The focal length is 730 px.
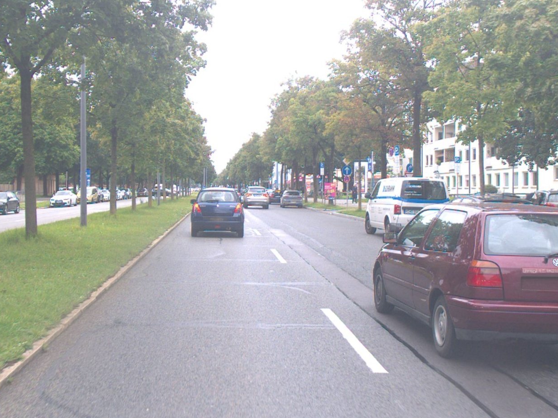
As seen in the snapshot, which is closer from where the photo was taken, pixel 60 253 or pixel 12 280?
pixel 12 280

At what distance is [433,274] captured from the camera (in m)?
7.22

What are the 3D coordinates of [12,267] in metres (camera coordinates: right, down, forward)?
(-4.27, 0.90, 11.50)

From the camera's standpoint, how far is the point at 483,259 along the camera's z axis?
6302 mm

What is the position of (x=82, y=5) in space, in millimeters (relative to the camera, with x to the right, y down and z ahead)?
(-3621, -3580, 13157)

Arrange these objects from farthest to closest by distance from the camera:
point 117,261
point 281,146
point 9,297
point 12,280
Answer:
point 281,146 → point 117,261 → point 12,280 → point 9,297

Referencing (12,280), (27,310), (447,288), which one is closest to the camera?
(447,288)

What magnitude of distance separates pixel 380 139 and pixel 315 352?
32.7 m

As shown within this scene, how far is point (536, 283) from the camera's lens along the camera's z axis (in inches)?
226

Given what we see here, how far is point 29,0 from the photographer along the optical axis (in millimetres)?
12108

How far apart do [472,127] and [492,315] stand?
18.5 meters

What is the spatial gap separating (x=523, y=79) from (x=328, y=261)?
6037mm

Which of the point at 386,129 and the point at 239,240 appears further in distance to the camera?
the point at 386,129

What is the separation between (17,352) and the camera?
598 centimetres

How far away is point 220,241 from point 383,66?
628 inches

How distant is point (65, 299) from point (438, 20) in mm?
17158

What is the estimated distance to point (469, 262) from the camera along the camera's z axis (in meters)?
6.44

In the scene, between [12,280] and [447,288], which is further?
[12,280]

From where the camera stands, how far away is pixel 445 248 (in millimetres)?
7126

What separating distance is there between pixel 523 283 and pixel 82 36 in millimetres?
12735

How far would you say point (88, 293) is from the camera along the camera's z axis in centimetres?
927

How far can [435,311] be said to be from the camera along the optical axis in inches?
283

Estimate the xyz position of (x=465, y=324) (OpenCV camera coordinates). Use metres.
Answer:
(1.59, 0.94, 6.33)
